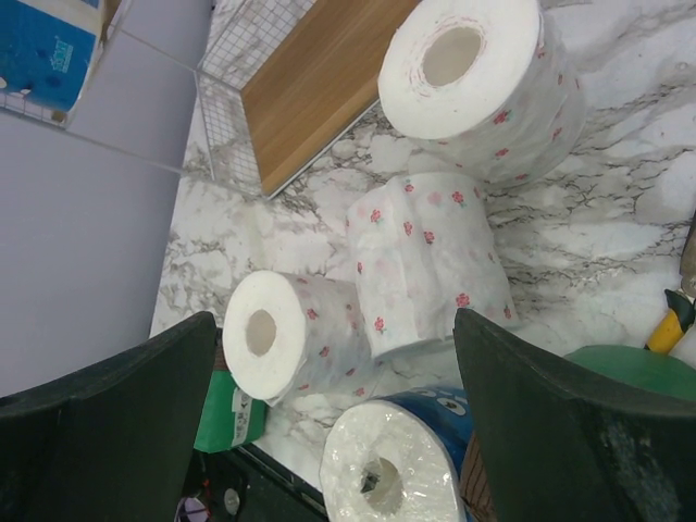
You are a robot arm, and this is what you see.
Q1. How far is the blue-wrapped paper towel roll seen at (x=395, y=450) from the end of the gripper fingers?
[A] 0.02 meters
[B] 0.04 meters
[C] 0.08 meters
[D] 0.16 meters
A1. [D] 0.16 meters

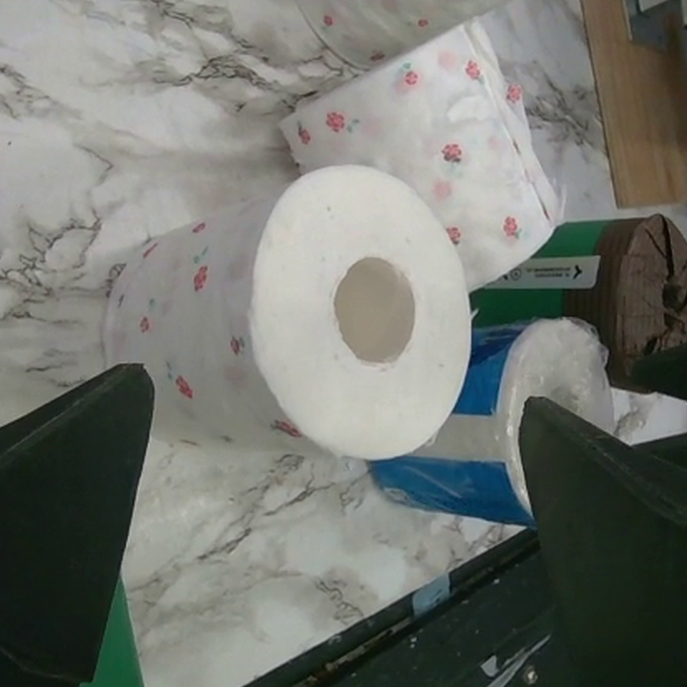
Q2. How far is the blue-wrapped paper towel roll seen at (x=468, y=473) from the end of the gripper fingers?
[A] 0.19 meters
[B] 0.32 meters
A2. [A] 0.19 meters

